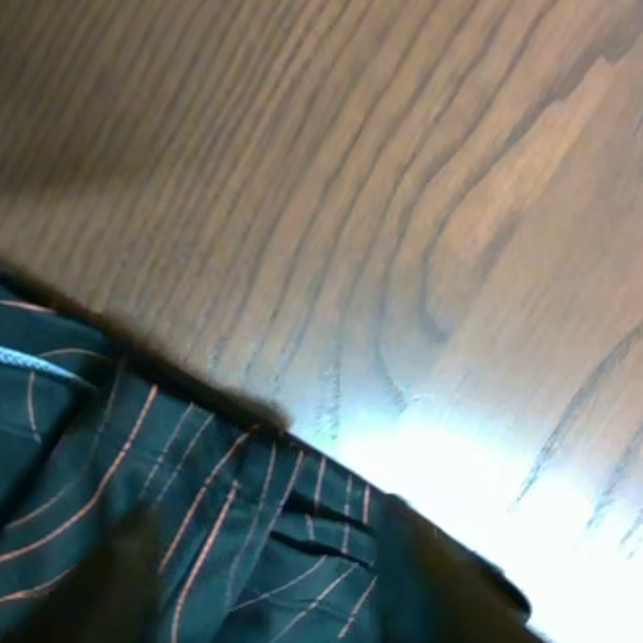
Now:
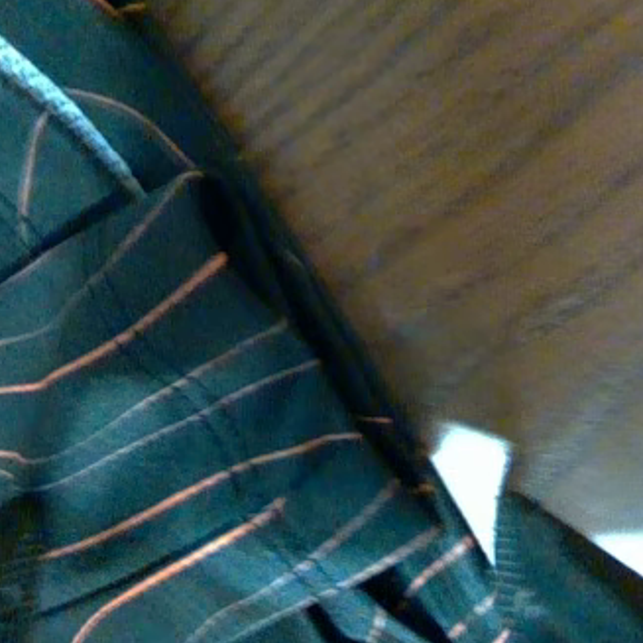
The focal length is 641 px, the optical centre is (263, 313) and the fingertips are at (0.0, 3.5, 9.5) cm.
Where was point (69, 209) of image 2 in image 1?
[55, 413]
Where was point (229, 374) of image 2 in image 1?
[182, 438]
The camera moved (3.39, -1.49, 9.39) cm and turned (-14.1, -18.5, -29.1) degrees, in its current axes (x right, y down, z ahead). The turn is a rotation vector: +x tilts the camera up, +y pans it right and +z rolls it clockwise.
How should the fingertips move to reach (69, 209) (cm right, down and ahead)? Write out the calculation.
In image 1: (55, 413)
Lens distortion: small
Without the rotation = (55, 413) rotated by (14.1, 18.5, 29.1) degrees = (279, 200)
Disparity in x = 279 - 69 = 210 px
Pixels from centre = 279 - 263 = 16 px
Depth = (focal length * move right - pixels from centre * move ahead) / disparity = (641 * 3.39 - 16 * 9.39) / 210 = (2172.99 - 150.24) / 210 = 2022.75 / 210 = 9.6 cm
Right of the camera = (x - centre x) * depth / focal length = (69 - 263) * 9.6 / 641 = -2.9 cm
Down from the camera = (y - centre y) * depth / focal length = (209 - 313) * 9.6 / 641 = -1.6 cm
From the fingertips = (right, down, depth) - fingertips = (-2.9, -1.6, 9.6) - (0.0, 3.5, 9.5) = (-2.9, -5.1, 0.1) cm
If I closed now, would that point be between the fingertips? no
